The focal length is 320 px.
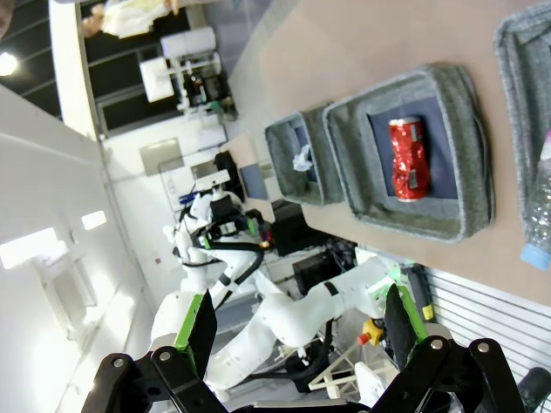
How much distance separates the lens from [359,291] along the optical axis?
0.903 meters

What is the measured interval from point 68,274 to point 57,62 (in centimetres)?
391.0

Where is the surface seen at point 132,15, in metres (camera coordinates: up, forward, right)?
(1.939, 2.599, -1.426)

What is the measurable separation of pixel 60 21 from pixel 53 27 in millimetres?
162

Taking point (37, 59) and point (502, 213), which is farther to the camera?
point (37, 59)

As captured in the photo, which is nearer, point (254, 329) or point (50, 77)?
point (254, 329)

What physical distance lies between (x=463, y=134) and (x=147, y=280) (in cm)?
584.4

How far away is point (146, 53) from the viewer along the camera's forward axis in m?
4.949

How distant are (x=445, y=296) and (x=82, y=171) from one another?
15.475ft

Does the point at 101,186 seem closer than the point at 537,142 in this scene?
No

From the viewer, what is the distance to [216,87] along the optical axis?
15.259ft

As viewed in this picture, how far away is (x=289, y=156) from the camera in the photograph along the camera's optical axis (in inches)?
36.91

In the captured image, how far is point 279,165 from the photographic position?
3.060 ft

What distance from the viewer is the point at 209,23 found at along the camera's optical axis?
467.9 centimetres

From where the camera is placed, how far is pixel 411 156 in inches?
17.42

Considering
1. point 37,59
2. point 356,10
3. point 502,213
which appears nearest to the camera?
point 502,213

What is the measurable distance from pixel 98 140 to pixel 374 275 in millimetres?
5523

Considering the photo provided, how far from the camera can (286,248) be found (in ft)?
6.475

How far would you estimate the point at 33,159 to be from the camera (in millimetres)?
2558

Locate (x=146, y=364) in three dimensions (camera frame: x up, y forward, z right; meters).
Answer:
(-0.056, 0.098, -0.046)

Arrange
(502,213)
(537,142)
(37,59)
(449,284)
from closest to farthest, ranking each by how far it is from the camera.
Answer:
1. (537,142)
2. (502,213)
3. (449,284)
4. (37,59)

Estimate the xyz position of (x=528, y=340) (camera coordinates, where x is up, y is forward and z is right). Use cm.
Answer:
(-26.8, 46.0, 51.8)

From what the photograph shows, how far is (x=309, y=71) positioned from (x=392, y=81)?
0.385 metres
